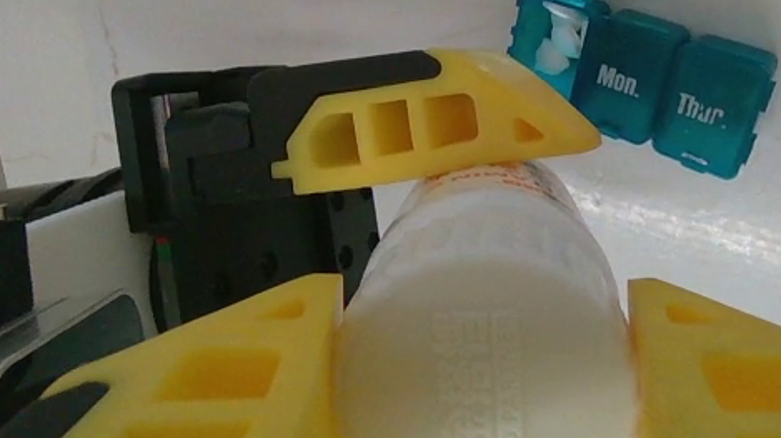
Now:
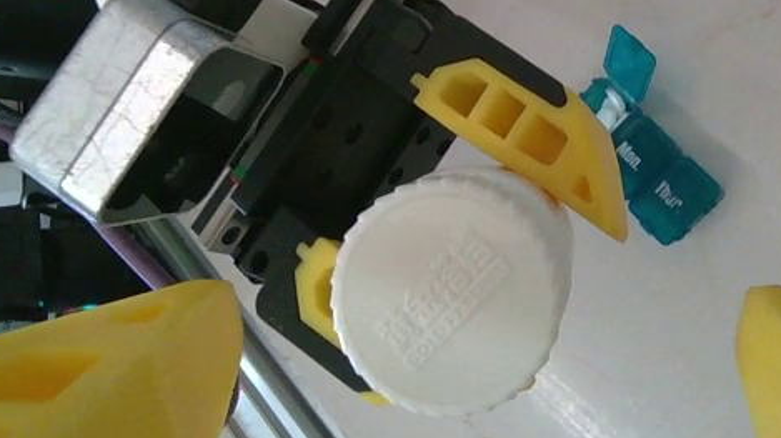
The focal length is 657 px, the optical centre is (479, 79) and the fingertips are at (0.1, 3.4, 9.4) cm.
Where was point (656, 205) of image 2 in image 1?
[692, 129]
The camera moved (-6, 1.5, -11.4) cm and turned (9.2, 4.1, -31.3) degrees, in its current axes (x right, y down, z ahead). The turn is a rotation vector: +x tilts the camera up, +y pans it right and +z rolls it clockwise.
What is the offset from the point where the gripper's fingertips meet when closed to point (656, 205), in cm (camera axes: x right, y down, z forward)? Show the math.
Match in image 1: (692, 129)
Lens distortion: small
Corrected for the turn = (692, 129) rotated by (-9.2, -4.1, 31.3) degrees = (564, 325)
Shift in y = 325 - 205 = 120 px
Pixels from centre = 325 - 79 = 246 px
Depth = (focal length * move down - pixels from centre * move ahead) / shift = (657 * 1.5 - 246 * (-11.4)) / 120 = (985.5 - (-2804.4)) / 120 = 3789.9 / 120 = 31.6 cm
Right of the camera = (x - centre x) * depth / focal length = (656 - 479) * 31.6 / 657 = 8.5 cm
Down from the camera = (y - centre y) * depth / focal length = (205 - 79) * 31.6 / 657 = 6.1 cm
From the fingertips = (right, down, depth) - fingertips = (8.5, 6.1, 31.6) - (0.1, 3.4, 9.4) = (8.4, 2.7, 22.2) cm
If I closed now, would that point be between the fingertips? no
